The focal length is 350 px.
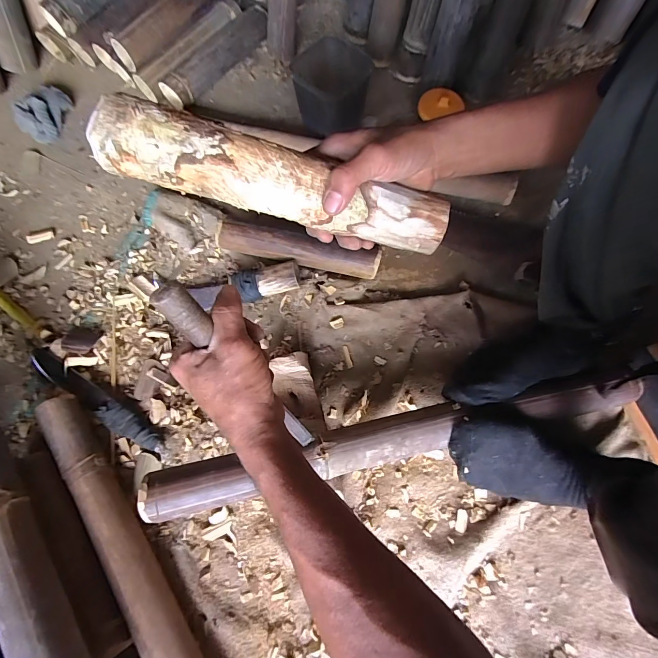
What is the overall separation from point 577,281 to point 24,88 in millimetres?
1053

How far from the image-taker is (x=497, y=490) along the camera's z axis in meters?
0.465

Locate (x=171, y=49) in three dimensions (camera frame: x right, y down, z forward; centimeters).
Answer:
(-30.7, -54.3, 68.6)

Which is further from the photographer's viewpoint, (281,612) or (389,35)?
(389,35)

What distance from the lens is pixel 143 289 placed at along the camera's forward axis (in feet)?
1.904

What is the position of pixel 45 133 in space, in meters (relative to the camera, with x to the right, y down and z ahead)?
(-0.549, -0.379, 0.684)

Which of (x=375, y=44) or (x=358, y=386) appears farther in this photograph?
(x=375, y=44)

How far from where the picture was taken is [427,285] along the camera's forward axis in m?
0.605

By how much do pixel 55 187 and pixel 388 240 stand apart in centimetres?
67.4

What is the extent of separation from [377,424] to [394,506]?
13.3cm

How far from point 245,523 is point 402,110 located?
79.1 cm

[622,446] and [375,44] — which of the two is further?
[375,44]

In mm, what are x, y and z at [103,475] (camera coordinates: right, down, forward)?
(-299, 194, 469)

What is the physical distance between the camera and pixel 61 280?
60.7 cm

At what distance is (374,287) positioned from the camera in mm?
605

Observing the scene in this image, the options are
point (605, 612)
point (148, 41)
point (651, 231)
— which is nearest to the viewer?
point (651, 231)

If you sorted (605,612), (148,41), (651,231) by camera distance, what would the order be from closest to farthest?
(651,231), (605,612), (148,41)

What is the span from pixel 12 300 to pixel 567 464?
2.813 feet

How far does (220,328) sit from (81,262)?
1.630 feet

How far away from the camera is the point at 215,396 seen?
0.275 metres

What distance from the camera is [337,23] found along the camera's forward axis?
793 mm

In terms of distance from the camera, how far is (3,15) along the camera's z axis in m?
0.653

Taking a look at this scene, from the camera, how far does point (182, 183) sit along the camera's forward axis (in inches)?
11.80
